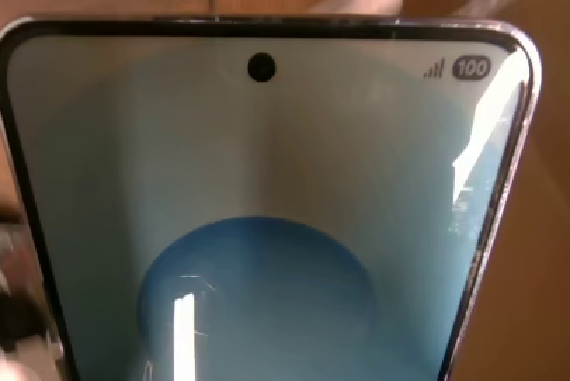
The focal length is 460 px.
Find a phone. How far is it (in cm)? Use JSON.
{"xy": [264, 160], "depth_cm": 6.7}
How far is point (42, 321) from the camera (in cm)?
47.9
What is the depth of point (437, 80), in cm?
6.1
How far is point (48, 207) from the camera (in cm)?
7.1
